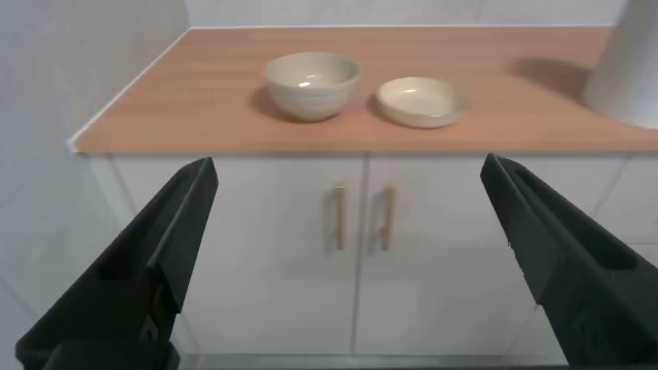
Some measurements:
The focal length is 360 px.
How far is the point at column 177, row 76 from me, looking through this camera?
Estimated at 641 mm.
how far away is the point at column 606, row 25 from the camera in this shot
The camera is 932 mm from the point at column 606, row 25.
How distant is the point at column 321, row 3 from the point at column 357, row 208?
They're about 583 mm apart.
